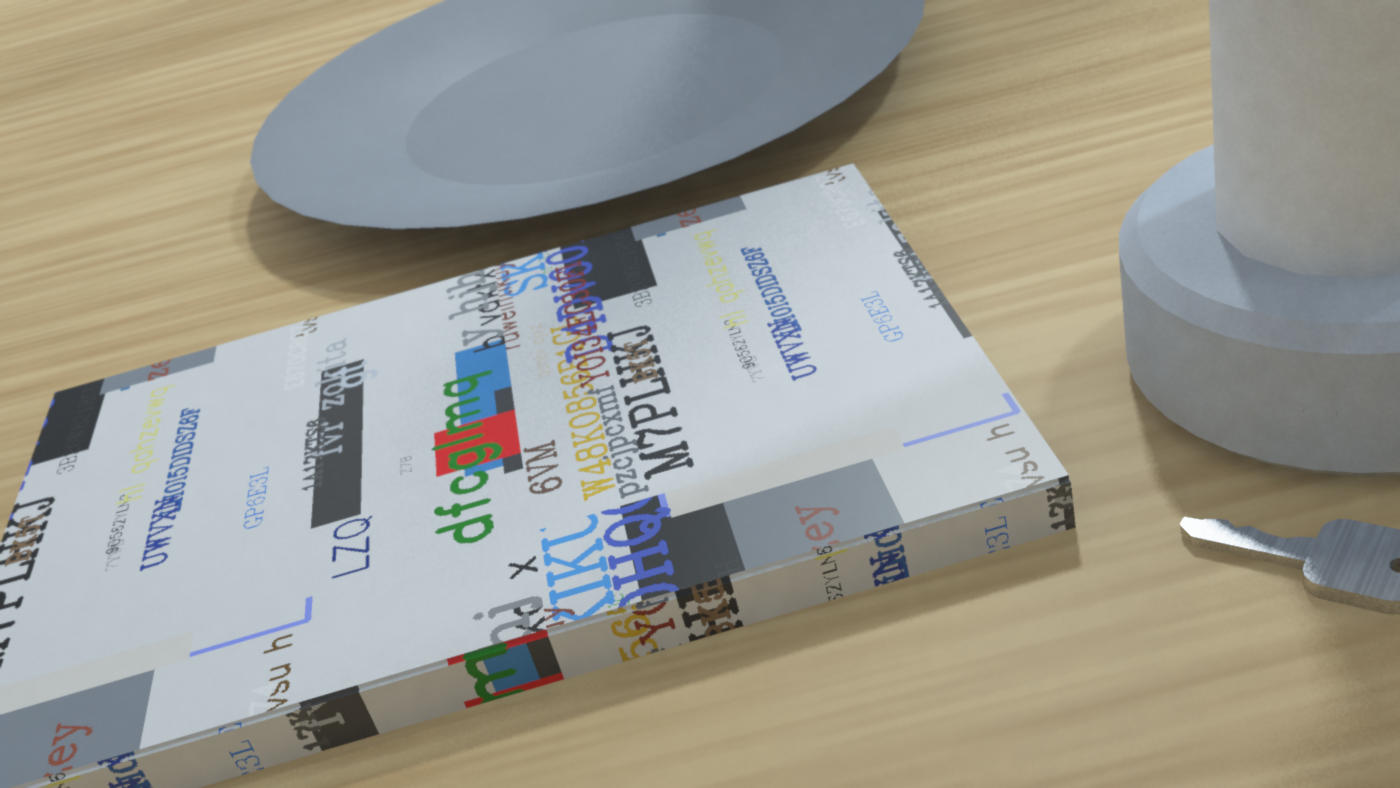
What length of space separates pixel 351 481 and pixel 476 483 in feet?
0.106

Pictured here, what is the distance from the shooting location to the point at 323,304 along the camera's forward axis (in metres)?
0.444

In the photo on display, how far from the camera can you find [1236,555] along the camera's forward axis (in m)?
0.275

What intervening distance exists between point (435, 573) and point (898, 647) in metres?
0.095

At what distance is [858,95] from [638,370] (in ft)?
0.573

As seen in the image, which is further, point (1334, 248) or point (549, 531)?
point (549, 531)

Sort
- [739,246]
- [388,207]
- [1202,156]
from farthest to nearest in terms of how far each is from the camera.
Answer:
[388,207] > [739,246] > [1202,156]

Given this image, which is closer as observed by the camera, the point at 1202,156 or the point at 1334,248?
the point at 1334,248

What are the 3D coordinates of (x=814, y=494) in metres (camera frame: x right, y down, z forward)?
(0.023, 0.020, 0.297)

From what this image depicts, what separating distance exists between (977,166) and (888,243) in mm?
66

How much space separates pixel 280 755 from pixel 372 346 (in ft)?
0.435

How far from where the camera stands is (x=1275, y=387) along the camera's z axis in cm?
27.8

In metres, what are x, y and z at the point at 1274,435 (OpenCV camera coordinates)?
(0.110, 0.008, 0.284)

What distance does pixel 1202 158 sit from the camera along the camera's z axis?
1.077ft

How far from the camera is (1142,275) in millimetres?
300

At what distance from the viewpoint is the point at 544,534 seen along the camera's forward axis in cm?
30.6

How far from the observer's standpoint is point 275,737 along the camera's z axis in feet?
0.925

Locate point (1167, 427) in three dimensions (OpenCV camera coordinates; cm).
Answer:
(9.7, 0.7, 31.0)

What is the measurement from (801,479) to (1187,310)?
8.2cm

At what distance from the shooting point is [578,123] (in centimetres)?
50.6

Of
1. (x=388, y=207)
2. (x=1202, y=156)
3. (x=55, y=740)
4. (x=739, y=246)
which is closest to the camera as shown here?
(x=55, y=740)

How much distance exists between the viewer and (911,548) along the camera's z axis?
286 millimetres

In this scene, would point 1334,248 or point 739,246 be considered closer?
point 1334,248
